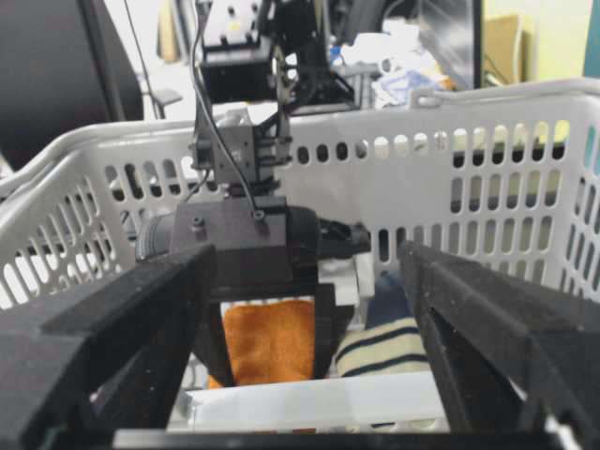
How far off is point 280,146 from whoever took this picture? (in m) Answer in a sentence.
The depth of point 280,146 is 0.338 m.
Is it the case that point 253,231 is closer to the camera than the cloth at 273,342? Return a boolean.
true
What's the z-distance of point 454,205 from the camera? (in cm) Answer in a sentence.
The depth of point 454,205 is 46.1 cm.
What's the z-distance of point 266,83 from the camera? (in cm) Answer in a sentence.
From the lens, point 266,83 is about 32.5 cm away.
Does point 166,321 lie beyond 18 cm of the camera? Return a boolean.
false
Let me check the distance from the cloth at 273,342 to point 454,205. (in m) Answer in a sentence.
distance from the cloth at 273,342 to point 454,205 is roughly 0.187 m
